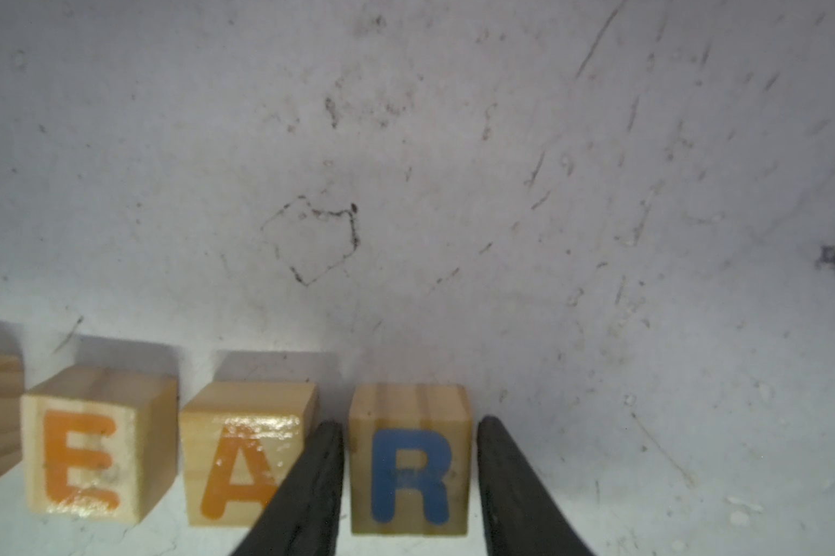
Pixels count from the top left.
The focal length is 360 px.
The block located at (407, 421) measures 29mm across.
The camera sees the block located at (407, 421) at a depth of 87mm.
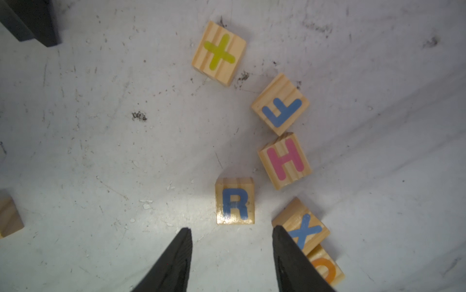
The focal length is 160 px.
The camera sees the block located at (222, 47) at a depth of 111mm.
